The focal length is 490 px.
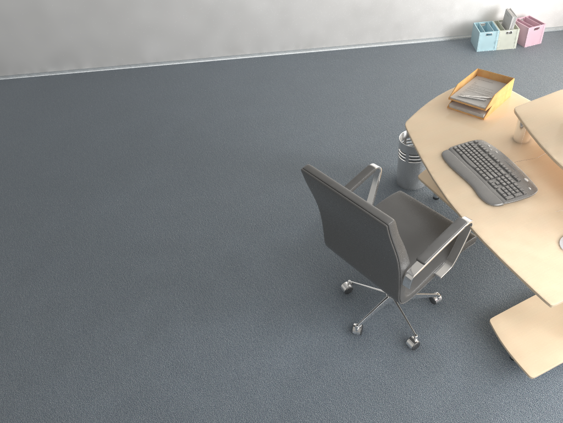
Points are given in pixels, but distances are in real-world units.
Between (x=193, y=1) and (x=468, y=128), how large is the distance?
3.42 meters

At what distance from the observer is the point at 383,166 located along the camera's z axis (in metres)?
3.66

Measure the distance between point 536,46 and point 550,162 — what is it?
300cm

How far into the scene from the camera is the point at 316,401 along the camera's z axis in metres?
2.38

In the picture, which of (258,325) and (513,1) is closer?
(258,325)

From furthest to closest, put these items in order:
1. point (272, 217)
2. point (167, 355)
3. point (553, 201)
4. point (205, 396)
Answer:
point (272, 217), point (167, 355), point (205, 396), point (553, 201)

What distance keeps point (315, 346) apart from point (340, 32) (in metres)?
3.62

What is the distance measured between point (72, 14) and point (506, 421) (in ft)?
17.2

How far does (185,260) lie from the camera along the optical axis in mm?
3175

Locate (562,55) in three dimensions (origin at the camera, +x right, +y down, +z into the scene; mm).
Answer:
(2637, -1462, 4572)

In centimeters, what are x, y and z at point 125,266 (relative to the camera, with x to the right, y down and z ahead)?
(-102, 36, 319)

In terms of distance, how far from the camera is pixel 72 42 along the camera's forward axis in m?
5.30

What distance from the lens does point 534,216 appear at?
6.94 feet

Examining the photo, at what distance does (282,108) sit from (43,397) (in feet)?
9.69

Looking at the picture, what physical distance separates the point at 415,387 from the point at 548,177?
1184 millimetres

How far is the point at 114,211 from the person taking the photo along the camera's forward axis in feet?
11.9

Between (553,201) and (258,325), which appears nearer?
(553,201)

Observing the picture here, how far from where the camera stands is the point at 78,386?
2585 millimetres

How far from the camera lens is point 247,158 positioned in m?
3.93

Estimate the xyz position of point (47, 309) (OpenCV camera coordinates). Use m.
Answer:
(-1.44, 0.60, 3.00)

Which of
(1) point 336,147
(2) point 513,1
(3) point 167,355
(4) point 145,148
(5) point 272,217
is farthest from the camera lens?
(2) point 513,1

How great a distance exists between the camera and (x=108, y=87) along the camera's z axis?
5146 millimetres

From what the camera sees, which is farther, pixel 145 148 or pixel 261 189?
pixel 145 148
